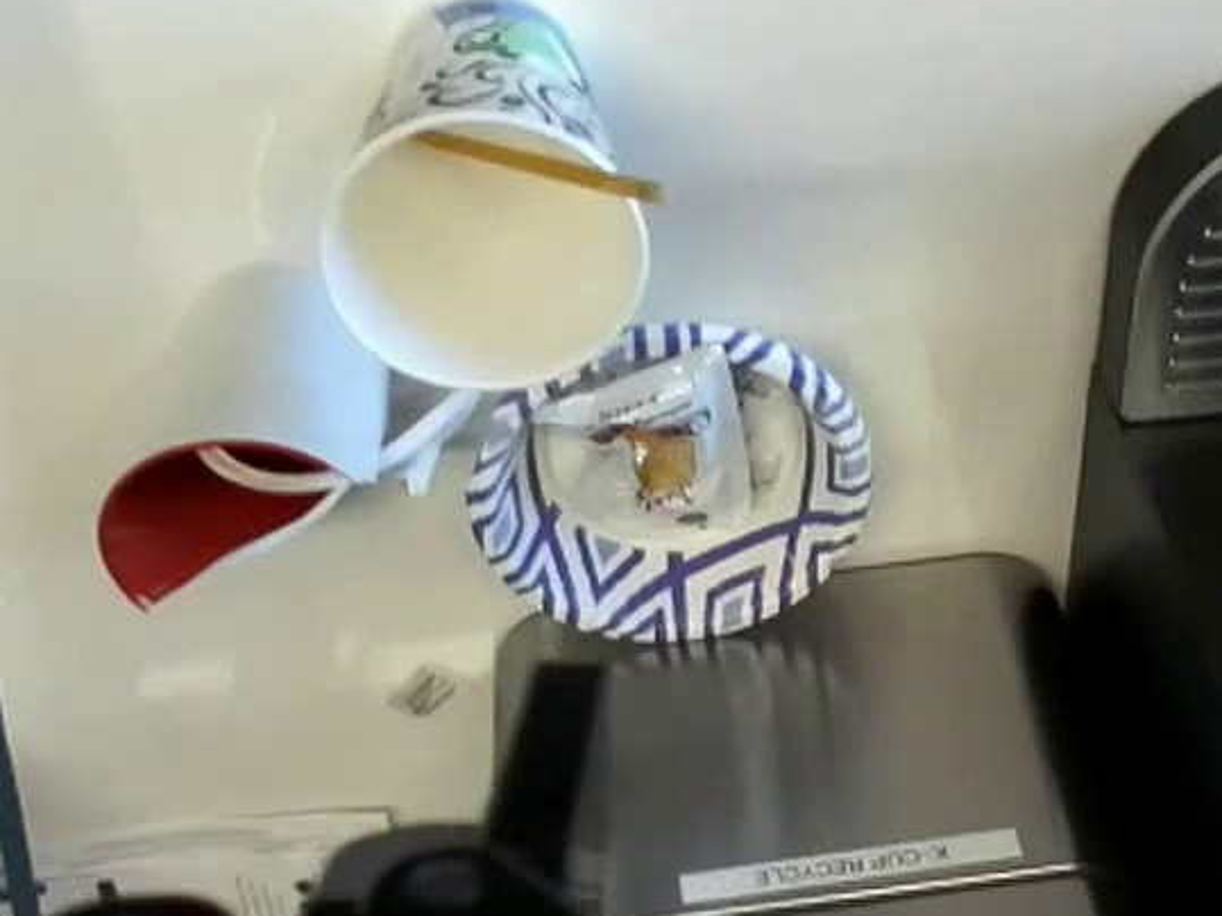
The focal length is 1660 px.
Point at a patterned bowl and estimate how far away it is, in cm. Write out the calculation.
Location: (640, 592)
Opposite edges: (468, 482), (869, 482)
Size in the image = 869 − 468 = 401 px
Real size ≈ 14.9 cm
Depth = focal length × real size ÷ size in the image = 1660 × 14.9 ÷ 401 = 61.7 cm
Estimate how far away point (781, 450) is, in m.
0.64
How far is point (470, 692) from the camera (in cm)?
72.6
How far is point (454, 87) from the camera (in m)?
0.44
